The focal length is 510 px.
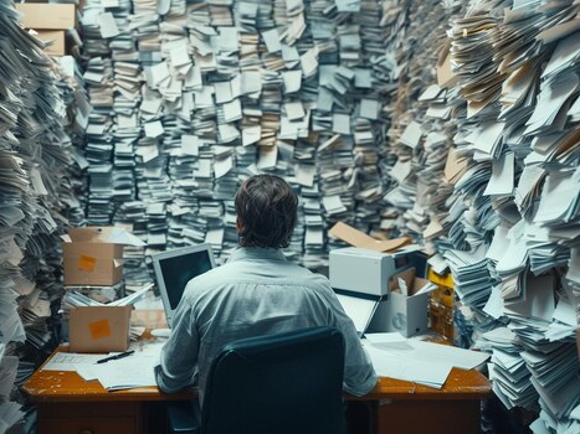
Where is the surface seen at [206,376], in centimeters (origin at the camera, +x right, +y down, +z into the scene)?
(-22, 43, 135)

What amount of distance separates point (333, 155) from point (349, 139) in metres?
0.16

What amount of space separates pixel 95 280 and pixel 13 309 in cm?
66

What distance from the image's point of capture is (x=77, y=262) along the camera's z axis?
6.80 feet

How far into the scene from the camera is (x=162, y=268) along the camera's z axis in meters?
1.99

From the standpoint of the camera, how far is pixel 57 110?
7.02 ft

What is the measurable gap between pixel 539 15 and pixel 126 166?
8.82ft

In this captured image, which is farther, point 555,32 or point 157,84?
point 157,84

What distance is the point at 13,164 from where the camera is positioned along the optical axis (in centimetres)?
145

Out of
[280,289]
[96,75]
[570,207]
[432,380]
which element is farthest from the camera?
[96,75]

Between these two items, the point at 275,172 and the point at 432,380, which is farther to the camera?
the point at 275,172

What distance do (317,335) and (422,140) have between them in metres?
1.88

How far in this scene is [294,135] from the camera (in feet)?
11.4

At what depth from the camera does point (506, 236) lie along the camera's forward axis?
165 centimetres

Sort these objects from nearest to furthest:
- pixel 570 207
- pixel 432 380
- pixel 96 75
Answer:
pixel 570 207, pixel 432 380, pixel 96 75

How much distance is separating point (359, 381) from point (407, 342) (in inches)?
23.0

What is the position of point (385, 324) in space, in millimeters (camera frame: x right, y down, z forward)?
(433, 489, 2347)

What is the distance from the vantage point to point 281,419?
4.27 ft

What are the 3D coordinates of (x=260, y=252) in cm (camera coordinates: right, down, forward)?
(-9, 11, 154)

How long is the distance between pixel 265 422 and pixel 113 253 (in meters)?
1.11

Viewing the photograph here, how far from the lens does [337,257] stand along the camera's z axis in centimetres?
242

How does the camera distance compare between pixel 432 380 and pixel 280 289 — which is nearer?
pixel 280 289

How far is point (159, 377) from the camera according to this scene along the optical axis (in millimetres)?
1566
